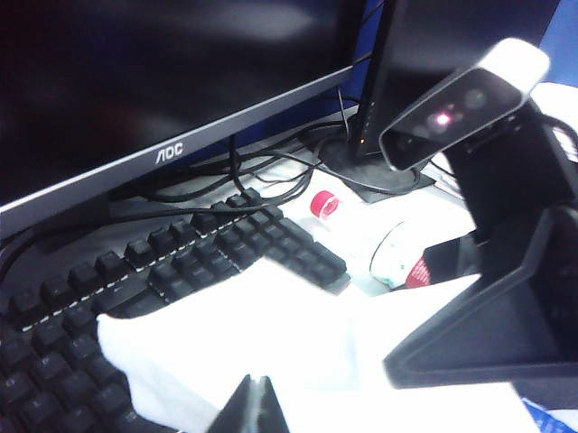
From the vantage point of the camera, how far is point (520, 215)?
180 mm

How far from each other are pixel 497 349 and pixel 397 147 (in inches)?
3.97

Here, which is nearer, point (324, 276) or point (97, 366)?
point (97, 366)

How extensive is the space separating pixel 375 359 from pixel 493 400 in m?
0.044

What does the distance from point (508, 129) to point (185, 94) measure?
0.190 meters

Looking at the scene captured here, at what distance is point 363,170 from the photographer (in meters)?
0.579

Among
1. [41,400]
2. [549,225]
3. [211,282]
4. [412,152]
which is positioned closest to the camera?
[549,225]

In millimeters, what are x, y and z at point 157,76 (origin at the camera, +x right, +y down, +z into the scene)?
(-81, -82, 240)

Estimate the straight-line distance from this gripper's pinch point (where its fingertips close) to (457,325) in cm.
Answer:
8.0

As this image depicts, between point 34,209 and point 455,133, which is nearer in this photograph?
point 455,133

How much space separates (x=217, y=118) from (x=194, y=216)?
9.5 cm

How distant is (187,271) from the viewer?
312 mm

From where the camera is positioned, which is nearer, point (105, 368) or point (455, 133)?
point (455, 133)

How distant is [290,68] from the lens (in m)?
0.368

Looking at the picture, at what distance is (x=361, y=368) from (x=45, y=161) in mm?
175

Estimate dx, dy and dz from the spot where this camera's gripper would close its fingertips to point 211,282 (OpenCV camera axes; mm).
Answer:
(-56, 12, 218)

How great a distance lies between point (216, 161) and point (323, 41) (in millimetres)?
193

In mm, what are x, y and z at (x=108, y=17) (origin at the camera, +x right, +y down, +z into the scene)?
(-91, -97, 200)

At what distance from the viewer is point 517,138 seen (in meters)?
0.174

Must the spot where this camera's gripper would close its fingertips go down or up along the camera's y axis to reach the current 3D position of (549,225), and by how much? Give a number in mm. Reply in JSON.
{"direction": "up", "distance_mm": 35}

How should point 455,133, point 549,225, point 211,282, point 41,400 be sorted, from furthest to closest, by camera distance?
point 211,282 → point 41,400 → point 455,133 → point 549,225

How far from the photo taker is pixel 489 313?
0.148 metres

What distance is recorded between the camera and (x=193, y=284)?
306 millimetres

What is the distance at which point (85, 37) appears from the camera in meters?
0.193

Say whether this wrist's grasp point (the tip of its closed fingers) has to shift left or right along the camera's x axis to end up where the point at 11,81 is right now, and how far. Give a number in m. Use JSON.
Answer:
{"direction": "left", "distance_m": 0.111}

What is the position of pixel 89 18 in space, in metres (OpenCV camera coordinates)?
(-0.096, -0.093, 0.191)

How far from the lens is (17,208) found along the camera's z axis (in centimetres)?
19.4
